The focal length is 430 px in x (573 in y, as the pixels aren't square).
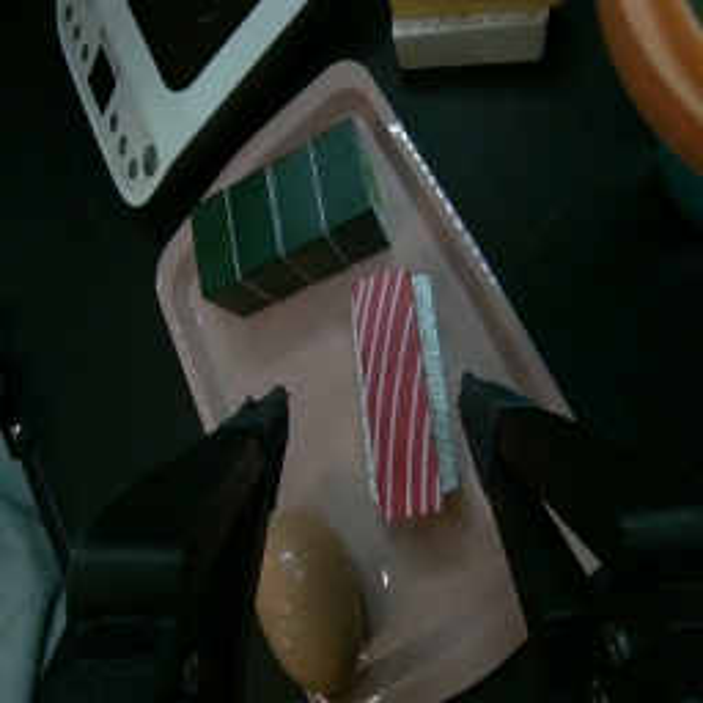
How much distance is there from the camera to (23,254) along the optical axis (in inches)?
11.57

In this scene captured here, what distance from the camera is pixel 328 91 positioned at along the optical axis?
220mm

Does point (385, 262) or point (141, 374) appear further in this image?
point (141, 374)

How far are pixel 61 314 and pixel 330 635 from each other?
0.235m

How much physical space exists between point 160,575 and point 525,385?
0.511ft

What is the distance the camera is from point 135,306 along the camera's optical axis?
0.258 m

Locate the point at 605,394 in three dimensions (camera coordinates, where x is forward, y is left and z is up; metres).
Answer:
(0.178, -0.105, -0.014)

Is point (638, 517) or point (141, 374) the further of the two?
point (141, 374)

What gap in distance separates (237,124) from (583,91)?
0.578ft

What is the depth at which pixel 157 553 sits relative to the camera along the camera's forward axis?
0.072 m

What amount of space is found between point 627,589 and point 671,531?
11 millimetres

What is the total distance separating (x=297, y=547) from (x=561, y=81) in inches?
7.68

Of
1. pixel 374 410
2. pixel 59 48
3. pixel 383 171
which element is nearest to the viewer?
pixel 374 410

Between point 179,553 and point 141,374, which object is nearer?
point 179,553

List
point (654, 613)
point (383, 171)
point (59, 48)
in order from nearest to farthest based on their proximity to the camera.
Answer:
1. point (654, 613)
2. point (383, 171)
3. point (59, 48)

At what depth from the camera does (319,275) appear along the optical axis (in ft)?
0.695

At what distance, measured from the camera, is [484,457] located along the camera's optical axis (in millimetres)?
128

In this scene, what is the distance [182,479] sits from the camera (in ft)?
0.294

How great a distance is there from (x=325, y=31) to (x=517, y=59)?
102mm

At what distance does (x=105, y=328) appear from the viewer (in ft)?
0.865

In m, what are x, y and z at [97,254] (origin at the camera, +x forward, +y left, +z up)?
(0.272, 0.163, 0.046)

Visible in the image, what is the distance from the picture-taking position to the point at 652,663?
6.6 centimetres

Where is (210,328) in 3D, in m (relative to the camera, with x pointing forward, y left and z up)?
(0.239, 0.079, 0.009)
